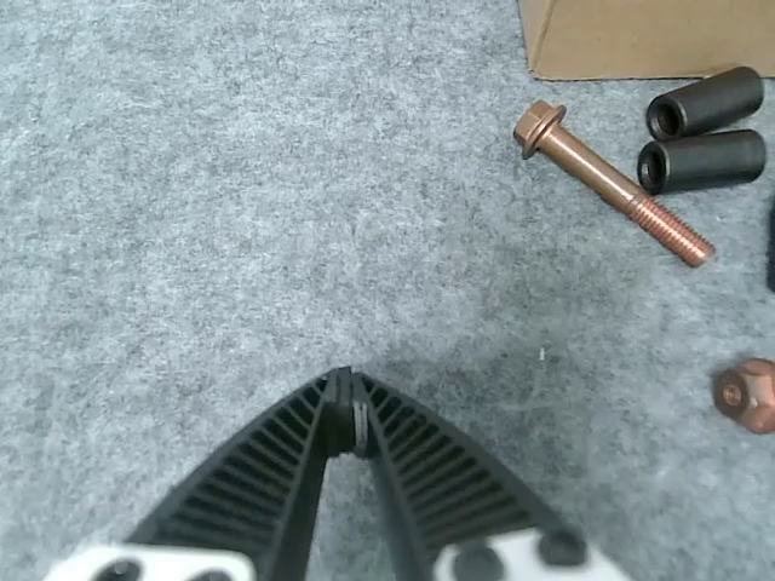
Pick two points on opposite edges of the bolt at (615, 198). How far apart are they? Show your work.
Physical span ≈ 6.7 cm
Edge pixels: (525, 114), (675, 254)
Apparent span = √((675 - 525)² + (254 - 114)²) = 205 px
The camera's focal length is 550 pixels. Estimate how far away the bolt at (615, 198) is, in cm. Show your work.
Depth = focal length · physical span / apparent span = 550 · 6.7 / 205 = 18.0 cm
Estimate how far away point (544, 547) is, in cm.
7.5
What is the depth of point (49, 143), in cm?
19.7
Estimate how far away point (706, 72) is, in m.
0.200
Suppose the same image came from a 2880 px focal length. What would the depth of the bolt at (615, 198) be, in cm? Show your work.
Depth = focal length · physical span / apparent span = 2880 · 6.7 / 205 = 94.1 cm
